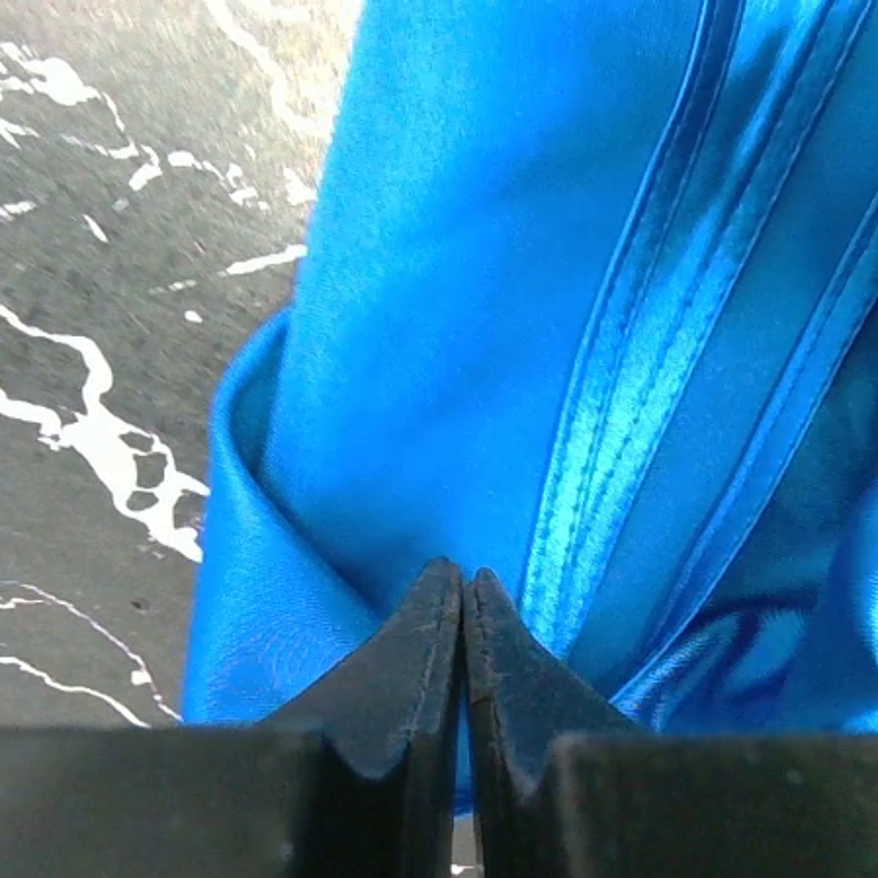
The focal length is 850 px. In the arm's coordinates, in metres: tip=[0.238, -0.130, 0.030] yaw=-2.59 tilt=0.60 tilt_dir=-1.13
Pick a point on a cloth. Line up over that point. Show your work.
Cloth: pixel (571, 390)
Spot straight below the gripper: (455, 548)
Gap right in the picture ≈ 0.022 m
Gap up in the picture ≈ 0.030 m
Picture right, in the arm's axes = (cos(yaw), sin(yaw)) = (cos(-2.59), sin(-2.59)) = (-0.852, -0.524)
Picture up, in the arm's axes = (-sin(yaw), cos(yaw)) = (0.524, -0.852)
Move = gap right × picture right + gap up × picture up = 0.022 × (-0.852, -0.524) + 0.030 × (0.524, -0.852) = (-0.003, -0.037) m
Target = tip + move = (0.238, -0.130) + (-0.003, -0.037) = (0.235, -0.167) m
Distance to move = √((-0.003)² + (-0.037)²) = 0.037 m
Lined up to begin with (within 0.02 m)? 0.037 ≥ 0.02, so no
